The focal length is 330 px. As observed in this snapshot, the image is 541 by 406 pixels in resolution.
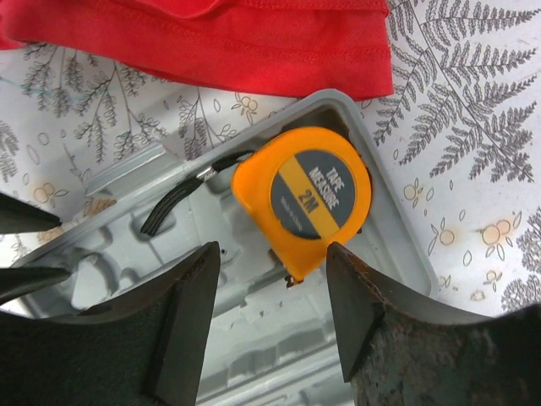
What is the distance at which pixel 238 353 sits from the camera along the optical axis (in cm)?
19.3

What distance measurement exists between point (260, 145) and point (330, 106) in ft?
0.129

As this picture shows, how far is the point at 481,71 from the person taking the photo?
0.164 meters

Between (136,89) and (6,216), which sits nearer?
(6,216)

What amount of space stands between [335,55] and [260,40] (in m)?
0.036

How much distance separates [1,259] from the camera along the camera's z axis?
0.197m

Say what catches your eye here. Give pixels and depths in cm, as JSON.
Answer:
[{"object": "orange tape measure", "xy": [308, 196], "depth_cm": 14.8}]

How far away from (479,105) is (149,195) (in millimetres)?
177

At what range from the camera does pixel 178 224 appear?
0.179 meters

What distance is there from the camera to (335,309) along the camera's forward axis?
0.131 metres

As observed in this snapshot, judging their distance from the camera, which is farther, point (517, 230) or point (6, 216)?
point (517, 230)

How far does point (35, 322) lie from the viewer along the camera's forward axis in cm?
4.2

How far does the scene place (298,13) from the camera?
5.95 inches

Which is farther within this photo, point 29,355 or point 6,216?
point 6,216

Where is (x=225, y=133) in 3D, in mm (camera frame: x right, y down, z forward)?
(-26, -39, 176)

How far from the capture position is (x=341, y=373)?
188 millimetres

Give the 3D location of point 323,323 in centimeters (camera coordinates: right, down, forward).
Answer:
(2.8, 6.5, 18.3)

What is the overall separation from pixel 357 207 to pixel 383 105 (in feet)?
0.191
